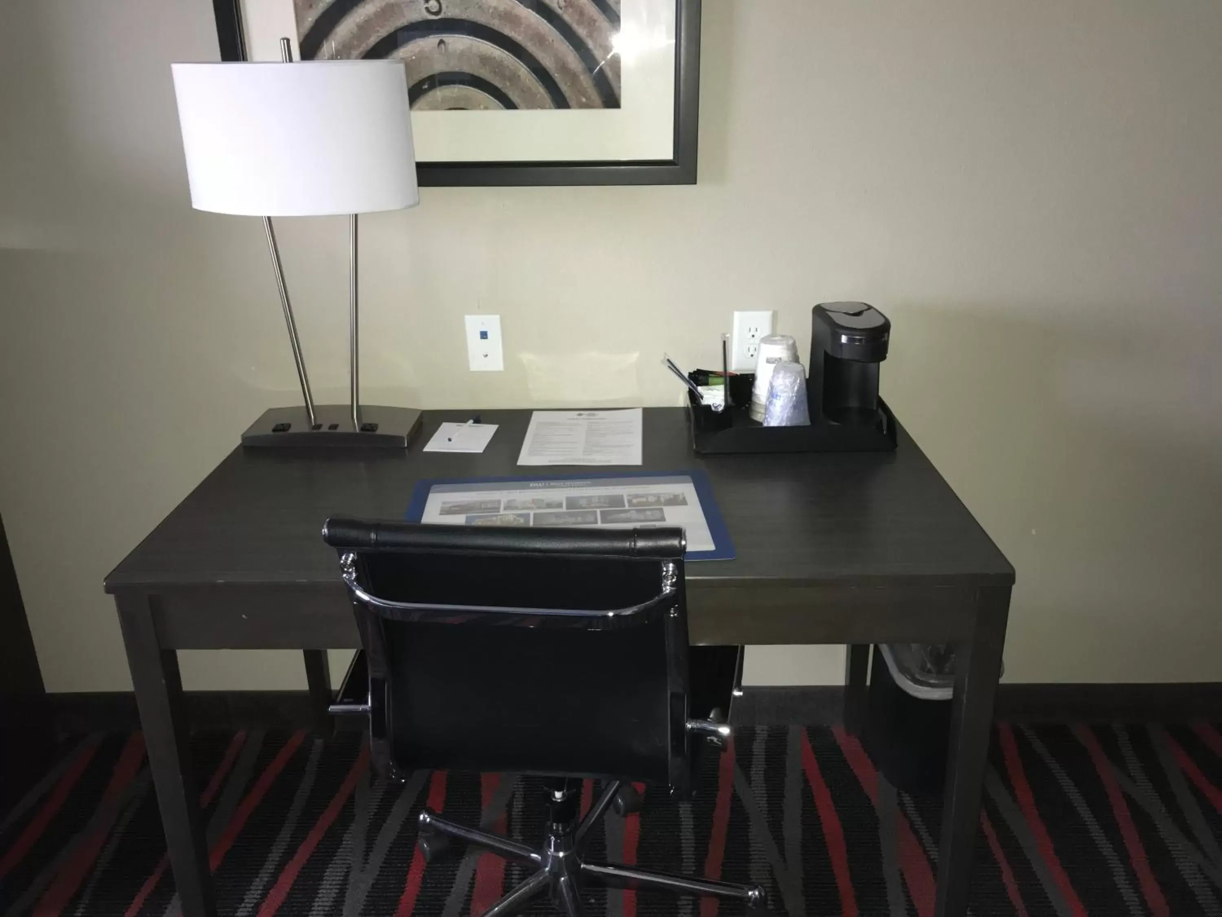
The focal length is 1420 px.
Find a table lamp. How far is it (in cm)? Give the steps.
Pixel: (304, 177)
Endpoints: (282, 42), (348, 445)
Apparent size = √((348 − 282)² + (445 − 42)²) = 408 px
Real size ≈ 65.8 cm
Distance = focal length × real size / apparent size = 1420 × 65.8 / 408 = 229.0 cm
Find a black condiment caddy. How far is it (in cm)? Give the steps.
Pixel: (777, 438)
Endpoints: (689, 416), (895, 440)
Apparent size = √((895 − 689)² + (440 − 416)²) = 207 px
Real size ≈ 36.9 cm
Distance = focal length × real size / apparent size = 1420 × 36.9 / 207 = 253.1 cm
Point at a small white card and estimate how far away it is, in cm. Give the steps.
Pixel: (461, 438)
Endpoints: (424, 448), (495, 432)
Apparent size = √((495 − 424)² + (448 − 432)²) = 73 px
Real size ≈ 13.6 cm
Distance = focal length × real size / apparent size = 1420 × 13.6 / 73 = 264.5 cm
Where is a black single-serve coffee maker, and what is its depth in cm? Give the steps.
Pixel: (846, 363)
Endpoints: (843, 424), (849, 302)
Apparent size = √((849 − 843)² + (424 − 302)²) = 122 px
Real size ≈ 22.3 cm
Distance = focal length × real size / apparent size = 1420 × 22.3 / 122 = 259.6 cm
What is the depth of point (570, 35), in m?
2.564
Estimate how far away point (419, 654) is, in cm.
210.7
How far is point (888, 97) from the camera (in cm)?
261.2
